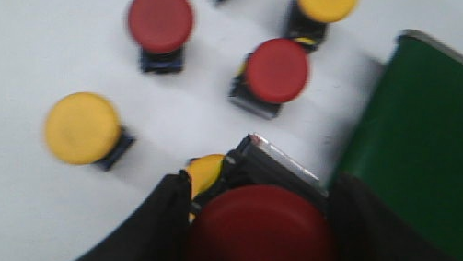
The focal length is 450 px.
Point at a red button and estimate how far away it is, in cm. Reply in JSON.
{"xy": [161, 13], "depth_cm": 25.4}
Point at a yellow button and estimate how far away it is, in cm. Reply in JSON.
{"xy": [83, 127], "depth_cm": 23.8}
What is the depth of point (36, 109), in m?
0.306
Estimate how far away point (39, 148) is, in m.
0.302
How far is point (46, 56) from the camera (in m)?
0.313
